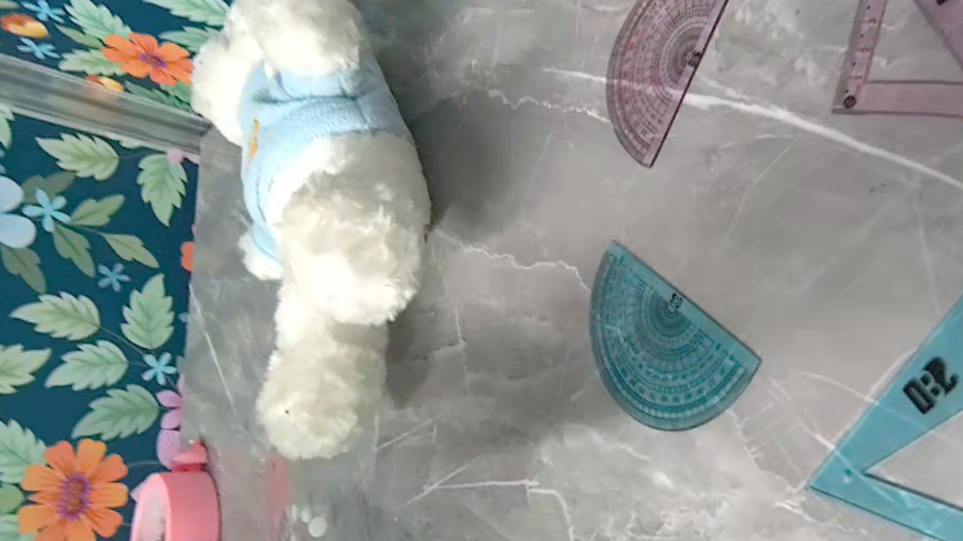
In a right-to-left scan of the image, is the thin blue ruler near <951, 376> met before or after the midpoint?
before
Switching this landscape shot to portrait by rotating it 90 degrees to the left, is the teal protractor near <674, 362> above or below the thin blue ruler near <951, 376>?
below
